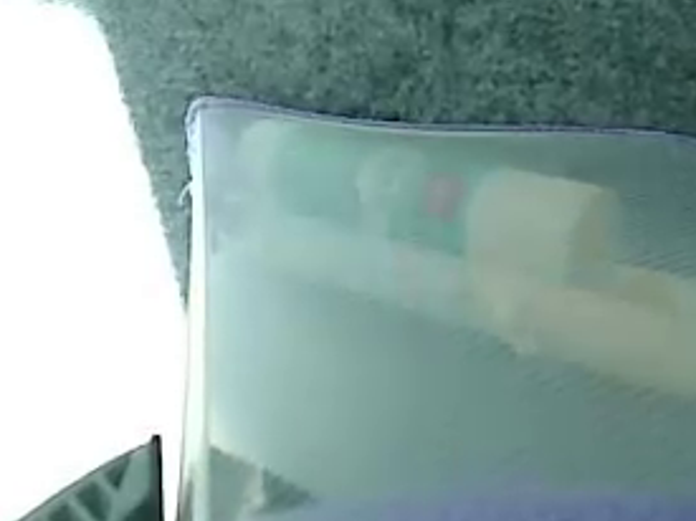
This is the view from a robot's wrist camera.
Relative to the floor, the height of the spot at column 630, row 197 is 0.027 meters.
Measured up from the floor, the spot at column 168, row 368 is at 0.000 meters.
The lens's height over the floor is 0.283 meters.
